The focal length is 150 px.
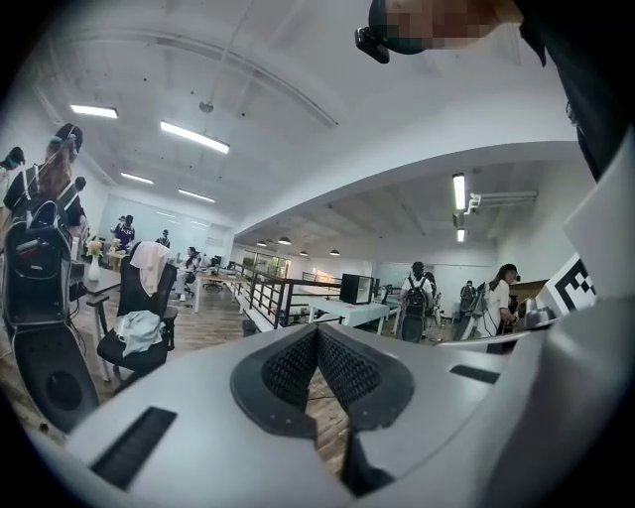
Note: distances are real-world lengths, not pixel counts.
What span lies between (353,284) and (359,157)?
1.833m

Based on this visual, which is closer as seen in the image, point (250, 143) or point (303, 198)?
point (303, 198)

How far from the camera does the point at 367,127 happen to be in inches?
55.24

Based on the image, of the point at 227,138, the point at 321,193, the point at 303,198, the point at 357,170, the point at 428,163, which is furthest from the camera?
the point at 227,138

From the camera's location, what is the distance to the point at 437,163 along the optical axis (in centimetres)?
87.9

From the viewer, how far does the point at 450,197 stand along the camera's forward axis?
276.7cm

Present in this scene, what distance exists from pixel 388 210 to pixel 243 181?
4.691 meters

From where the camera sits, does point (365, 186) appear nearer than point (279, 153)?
Yes

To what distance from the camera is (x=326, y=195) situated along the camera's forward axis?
1.822m

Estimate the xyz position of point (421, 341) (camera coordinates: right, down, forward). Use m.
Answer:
(2.203, 1.881, 2.461)

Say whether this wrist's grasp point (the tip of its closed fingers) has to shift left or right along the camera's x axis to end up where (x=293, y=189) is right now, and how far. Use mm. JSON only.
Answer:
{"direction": "left", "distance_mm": 397}

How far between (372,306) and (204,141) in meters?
3.811

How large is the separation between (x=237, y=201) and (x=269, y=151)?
10.498 ft

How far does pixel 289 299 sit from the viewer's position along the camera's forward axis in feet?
7.366

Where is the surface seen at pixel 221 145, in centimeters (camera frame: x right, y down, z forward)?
(-144.7, -165.0, 180.8)

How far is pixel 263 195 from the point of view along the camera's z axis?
387.5 centimetres

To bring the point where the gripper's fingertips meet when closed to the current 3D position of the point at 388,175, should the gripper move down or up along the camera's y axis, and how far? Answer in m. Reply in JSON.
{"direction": "up", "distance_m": 0.754}

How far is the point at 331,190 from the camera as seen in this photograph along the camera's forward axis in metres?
1.682

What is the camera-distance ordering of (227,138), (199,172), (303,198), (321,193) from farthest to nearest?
1. (199,172)
2. (227,138)
3. (303,198)
4. (321,193)

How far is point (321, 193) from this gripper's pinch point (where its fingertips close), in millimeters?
1875

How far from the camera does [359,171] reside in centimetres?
139.8

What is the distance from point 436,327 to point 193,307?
609.8 cm

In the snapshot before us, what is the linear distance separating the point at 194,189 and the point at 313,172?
5.100m

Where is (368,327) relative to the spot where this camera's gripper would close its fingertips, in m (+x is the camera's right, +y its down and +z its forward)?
(1.218, 1.707, 3.020)

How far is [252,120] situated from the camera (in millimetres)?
2131

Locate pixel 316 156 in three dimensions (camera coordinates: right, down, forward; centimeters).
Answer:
(1.1, -151.7, 214.5)

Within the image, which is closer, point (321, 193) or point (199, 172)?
point (321, 193)
